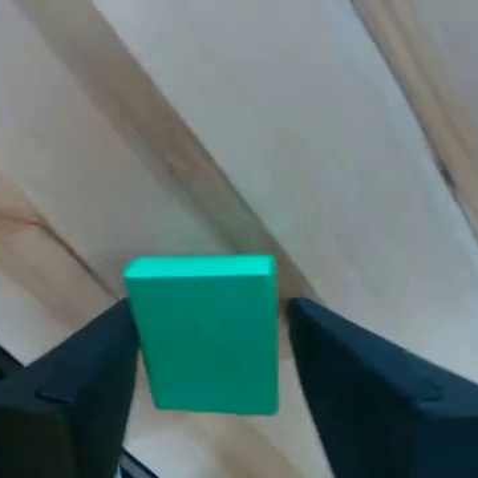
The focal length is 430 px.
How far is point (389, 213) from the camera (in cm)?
8.6
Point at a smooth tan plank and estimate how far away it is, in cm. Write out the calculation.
Location: (271, 75)
Edges: (272, 232), (416, 121)
Apparent size = √((416 - 272)² + (232 - 121)²) = 182 px
Physical size ≈ 3.3 cm
Depth = focal length · physical size / apparent size = 430 · 3.3 / 182 = 7.8 cm
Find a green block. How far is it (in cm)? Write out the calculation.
Location: (201, 298)
Edges: (139, 336), (276, 334)
Apparent size = √((276 - 139)² + (336 - 334)²) = 137 px
Physical size ≈ 2.9 cm
Depth = focal length · physical size / apparent size = 430 · 2.9 / 137 = 9.1 cm
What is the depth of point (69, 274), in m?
0.106
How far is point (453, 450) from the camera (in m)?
0.051
